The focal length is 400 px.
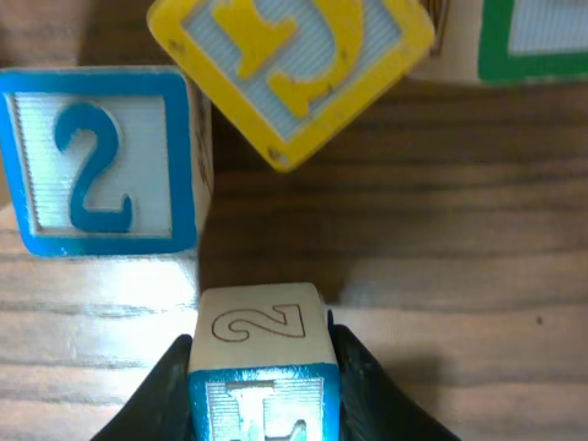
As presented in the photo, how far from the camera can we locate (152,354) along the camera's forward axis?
10.8cm

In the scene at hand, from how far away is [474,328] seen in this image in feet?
0.380

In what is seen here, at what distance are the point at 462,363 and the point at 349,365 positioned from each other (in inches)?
2.36

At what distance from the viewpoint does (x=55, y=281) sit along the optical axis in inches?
3.82

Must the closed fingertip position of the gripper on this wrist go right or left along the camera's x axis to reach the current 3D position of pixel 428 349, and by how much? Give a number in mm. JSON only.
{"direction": "right", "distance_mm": 48}

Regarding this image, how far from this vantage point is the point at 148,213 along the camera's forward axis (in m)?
0.062

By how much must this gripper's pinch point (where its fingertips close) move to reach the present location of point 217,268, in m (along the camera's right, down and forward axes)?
(-0.009, -0.022, 0.006)

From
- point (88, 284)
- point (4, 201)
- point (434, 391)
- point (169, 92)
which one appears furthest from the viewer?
point (434, 391)

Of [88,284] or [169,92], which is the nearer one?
[169,92]

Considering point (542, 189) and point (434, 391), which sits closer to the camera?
point (542, 189)

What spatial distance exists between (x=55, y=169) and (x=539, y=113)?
0.329ft

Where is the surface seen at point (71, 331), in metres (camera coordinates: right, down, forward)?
(-0.061, 0.031, 0.103)

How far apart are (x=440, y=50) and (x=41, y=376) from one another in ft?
0.419

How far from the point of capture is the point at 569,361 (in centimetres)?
12.3

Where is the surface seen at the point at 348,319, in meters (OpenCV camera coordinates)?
(0.014, 0.027, 0.110)

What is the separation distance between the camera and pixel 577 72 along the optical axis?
0.203 ft

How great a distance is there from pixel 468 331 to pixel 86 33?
0.121 metres

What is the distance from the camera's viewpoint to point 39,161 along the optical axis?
0.057m

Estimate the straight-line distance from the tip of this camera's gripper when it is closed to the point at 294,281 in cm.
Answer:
2.3

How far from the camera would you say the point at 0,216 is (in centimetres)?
8.9

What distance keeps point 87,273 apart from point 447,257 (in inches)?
3.65

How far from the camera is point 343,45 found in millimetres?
56

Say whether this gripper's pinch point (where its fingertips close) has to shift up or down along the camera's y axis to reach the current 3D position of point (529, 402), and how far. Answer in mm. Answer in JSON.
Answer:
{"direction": "down", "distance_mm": 21}

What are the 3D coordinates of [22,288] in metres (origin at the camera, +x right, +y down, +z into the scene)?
(-0.071, 0.018, 0.097)

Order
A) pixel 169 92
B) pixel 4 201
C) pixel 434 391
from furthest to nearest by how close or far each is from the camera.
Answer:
pixel 434 391, pixel 4 201, pixel 169 92

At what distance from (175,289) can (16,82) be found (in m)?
0.063
